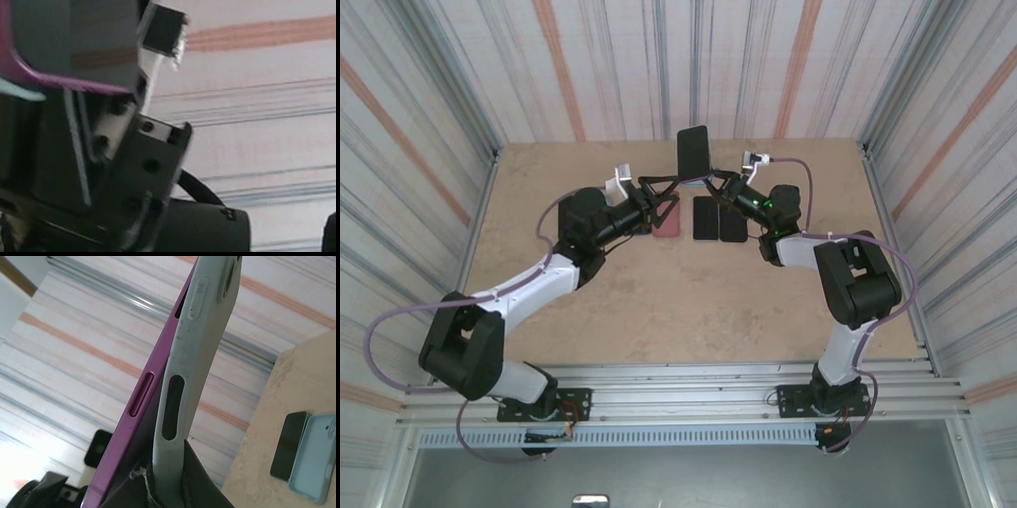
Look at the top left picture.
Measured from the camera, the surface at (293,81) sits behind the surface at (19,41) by 61 centimeters.
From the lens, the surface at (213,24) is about 73 centimeters away.
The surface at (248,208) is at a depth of 72 centimeters.
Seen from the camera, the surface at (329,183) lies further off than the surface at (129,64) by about 56 centimeters.
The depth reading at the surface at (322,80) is 72 centimeters.
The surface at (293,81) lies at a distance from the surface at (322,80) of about 4 centimeters.
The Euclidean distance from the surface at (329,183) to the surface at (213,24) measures 27 centimeters.
